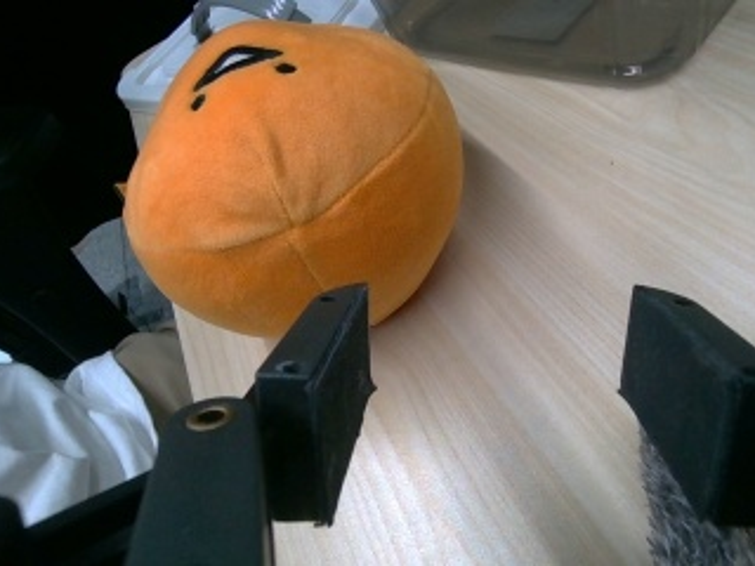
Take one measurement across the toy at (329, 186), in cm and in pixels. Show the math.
Physical size: about 10.0 cm
Opposite edges: (141, 149), (456, 212)
Apparent size = sqrt((456 - 141)^2 + (212 - 149)^2) = 321 px
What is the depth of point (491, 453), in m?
0.164
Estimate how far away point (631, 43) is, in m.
0.257
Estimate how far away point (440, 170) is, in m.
0.169
